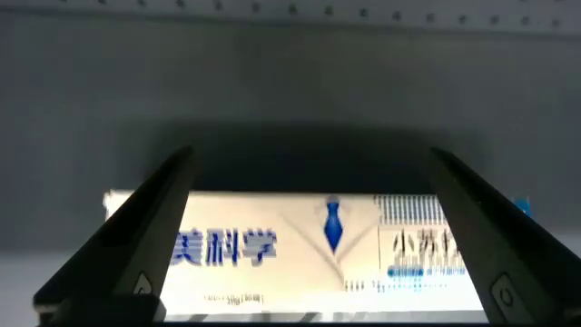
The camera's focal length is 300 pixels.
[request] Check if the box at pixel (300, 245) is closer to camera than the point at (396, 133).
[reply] yep
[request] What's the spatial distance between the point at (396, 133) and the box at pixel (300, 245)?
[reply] Close to 11.3 centimeters.
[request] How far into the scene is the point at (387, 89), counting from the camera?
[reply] Its depth is about 21.6 centimeters.
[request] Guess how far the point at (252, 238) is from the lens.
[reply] Maybe 14.5 centimeters.
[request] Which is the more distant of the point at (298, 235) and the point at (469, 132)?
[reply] My answer is the point at (469, 132).
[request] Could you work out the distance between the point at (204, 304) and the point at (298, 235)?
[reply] Roughly 5.3 centimeters.
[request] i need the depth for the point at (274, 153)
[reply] I'd estimate 20.0 centimeters.
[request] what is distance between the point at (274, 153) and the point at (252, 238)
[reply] roughly 7.0 centimeters
